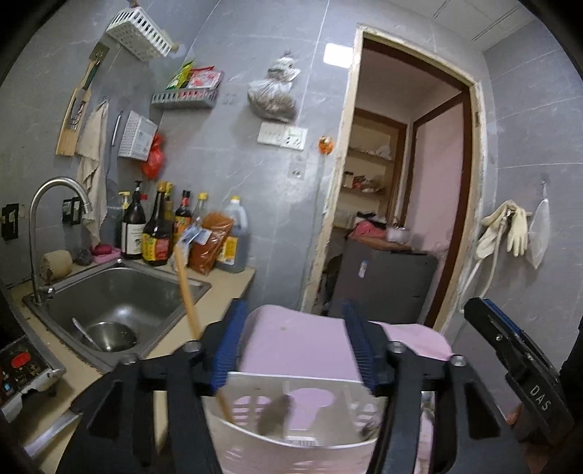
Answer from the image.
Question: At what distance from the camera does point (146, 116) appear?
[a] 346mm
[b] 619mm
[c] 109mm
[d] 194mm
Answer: [b] 619mm

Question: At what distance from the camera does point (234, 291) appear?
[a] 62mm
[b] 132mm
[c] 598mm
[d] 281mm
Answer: [c] 598mm

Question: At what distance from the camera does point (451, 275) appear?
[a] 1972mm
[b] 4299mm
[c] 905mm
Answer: [c] 905mm

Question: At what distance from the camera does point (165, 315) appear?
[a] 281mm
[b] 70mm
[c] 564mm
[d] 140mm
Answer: [c] 564mm

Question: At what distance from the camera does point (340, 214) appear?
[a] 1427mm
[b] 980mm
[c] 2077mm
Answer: [c] 2077mm

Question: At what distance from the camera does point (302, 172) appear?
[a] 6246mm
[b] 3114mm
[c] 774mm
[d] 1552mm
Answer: [c] 774mm

